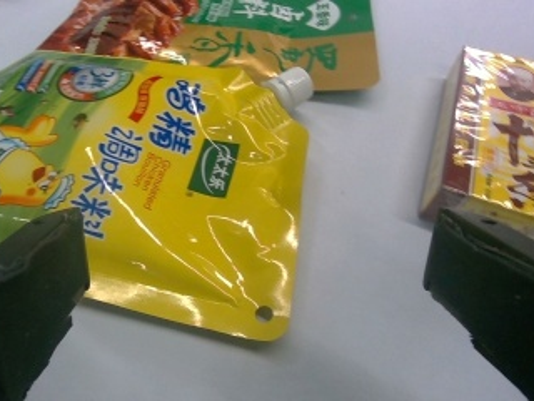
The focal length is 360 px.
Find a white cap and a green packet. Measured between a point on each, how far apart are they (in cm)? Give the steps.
White cap: at (291, 86), depth ≈ 19.9 cm
Green packet: at (267, 37), depth ≈ 25.2 cm
Difference across the image ≈ 5.1 cm
Depth difference = 25.2 − 19.9 = 5.3 cm
Distance = √(difference across the image² + depth difference²) = √(5.1² + 5.3²) = 7.4 cm
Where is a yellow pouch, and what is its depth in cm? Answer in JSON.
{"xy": [159, 146], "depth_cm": 17.8}
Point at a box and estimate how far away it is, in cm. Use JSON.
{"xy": [504, 161], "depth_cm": 16.3}
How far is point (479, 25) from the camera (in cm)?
27.4
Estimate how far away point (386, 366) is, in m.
0.136
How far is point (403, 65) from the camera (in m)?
0.244
